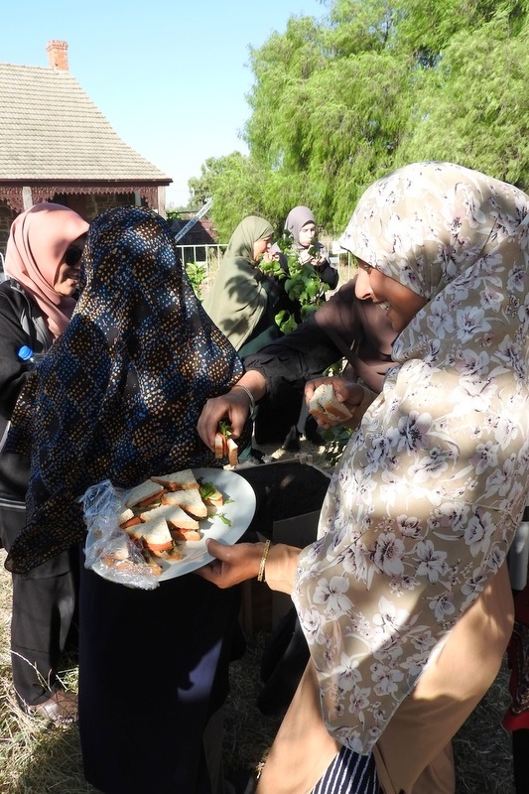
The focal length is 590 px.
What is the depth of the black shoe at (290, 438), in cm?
603.1
